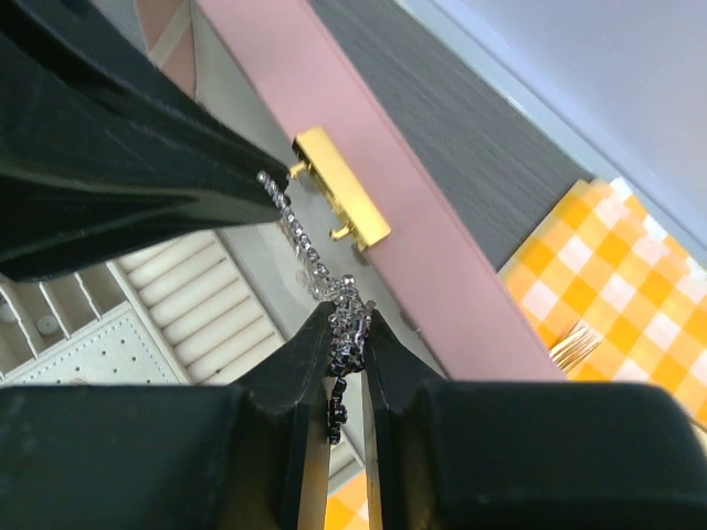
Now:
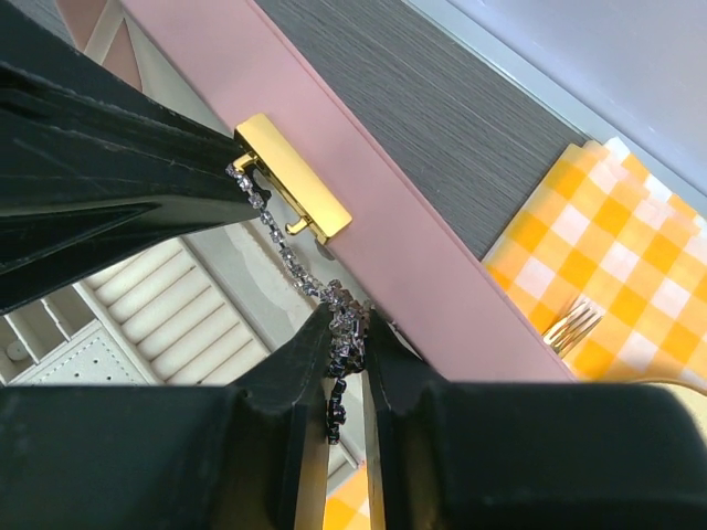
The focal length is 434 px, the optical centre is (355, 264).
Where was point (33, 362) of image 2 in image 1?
[64, 337]
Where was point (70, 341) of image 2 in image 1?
[100, 320]
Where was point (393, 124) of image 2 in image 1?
[418, 145]
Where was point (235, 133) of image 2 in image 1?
moved
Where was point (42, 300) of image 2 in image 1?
[77, 277]
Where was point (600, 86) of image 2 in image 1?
[607, 131]
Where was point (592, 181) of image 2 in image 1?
[597, 216]
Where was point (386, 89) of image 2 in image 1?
[413, 113]
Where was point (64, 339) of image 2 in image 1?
[95, 317]
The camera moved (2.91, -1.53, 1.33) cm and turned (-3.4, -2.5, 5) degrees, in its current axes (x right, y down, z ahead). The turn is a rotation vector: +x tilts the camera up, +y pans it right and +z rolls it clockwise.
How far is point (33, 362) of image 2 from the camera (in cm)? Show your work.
Same point in image 1: (64, 337)
Lens distortion: small
Without the rotation = (64, 337) rotated by (3.4, 2.5, -5) degrees = (99, 332)
Shift in x = 99 - 33 = 66 px
Pixels from centre = 99 - 355 = -256 px
Depth = (focal length * move right - pixels from centre * move ahead) / shift = (434 * 2.91 - (-256) * 1.33) / 66 = (1262.94 - (-340.48)) / 66 = 1603.42 / 66 = 24.3 cm
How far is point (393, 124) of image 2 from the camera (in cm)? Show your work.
Same point in image 1: (418, 145)
Lens distortion: small
Without the rotation = (418, 145) rotated by (3.4, 2.5, -5) degrees = (427, 110)
Shift in x = 427 - 393 = 34 px
Pixels from centre = 427 - 355 = 72 px
Depth = (focal length * move right - pixels from centre * move ahead) / shift = (434 * 2.91 - 72 * 1.33) / 34 = (1262.94 - 95.76) / 34 = 1167.18 / 34 = 34.3 cm
